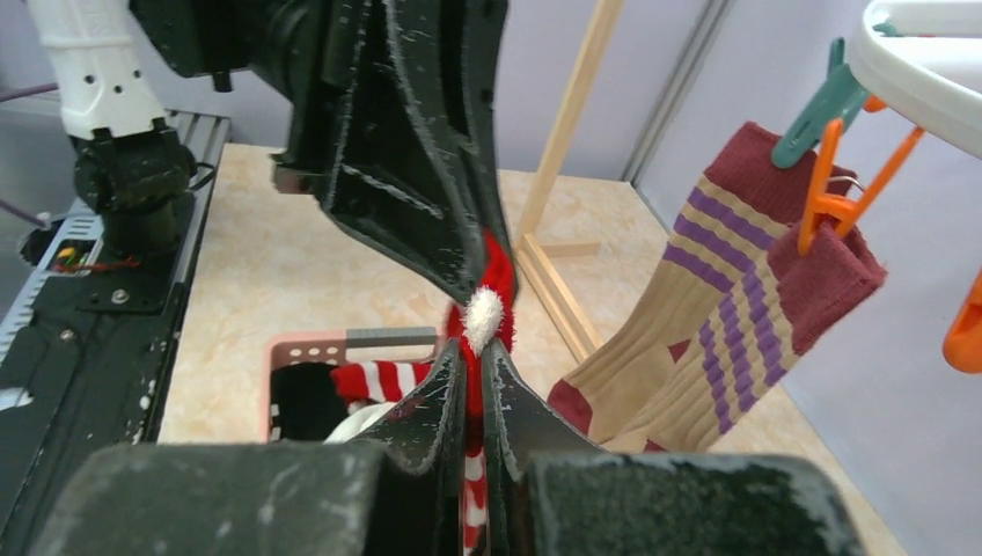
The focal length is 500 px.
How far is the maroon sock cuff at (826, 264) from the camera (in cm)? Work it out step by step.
Physical size: about 4.4 cm
Opposite edges: (780, 305), (860, 235)
Apparent size = sqrt((860 - 780)^2 + (305 - 235)^2) = 106 px
Distance = focal length * physical size / apparent size = 500 * 4.4 / 106 = 20.8 cm
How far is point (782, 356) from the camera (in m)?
0.211
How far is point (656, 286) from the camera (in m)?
0.362
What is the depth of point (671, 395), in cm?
30.4
